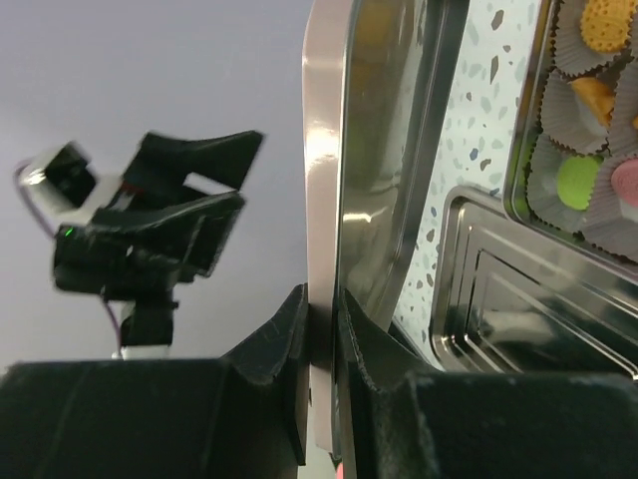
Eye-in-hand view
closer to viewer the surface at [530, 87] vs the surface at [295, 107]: the surface at [530, 87]
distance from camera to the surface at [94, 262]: 37 centimetres
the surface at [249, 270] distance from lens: 87 centimetres
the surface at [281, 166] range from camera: 79 centimetres
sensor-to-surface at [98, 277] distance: 37 centimetres
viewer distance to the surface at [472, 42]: 42 centimetres
